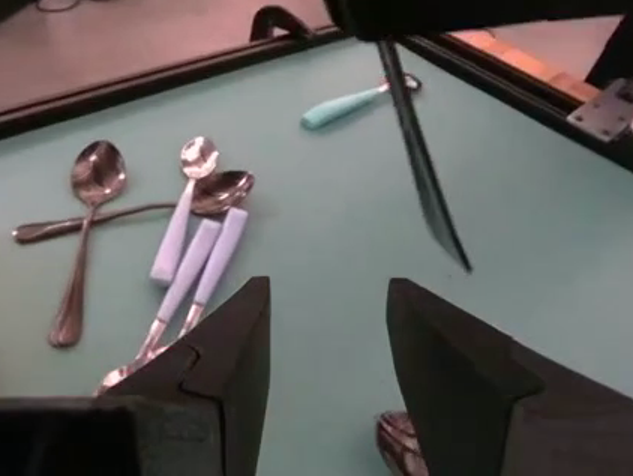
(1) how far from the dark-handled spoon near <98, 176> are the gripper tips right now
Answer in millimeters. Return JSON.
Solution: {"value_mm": 299}
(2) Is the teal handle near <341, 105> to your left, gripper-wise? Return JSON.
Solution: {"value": false}
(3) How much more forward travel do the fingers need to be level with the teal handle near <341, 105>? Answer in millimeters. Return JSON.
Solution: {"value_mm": 401}
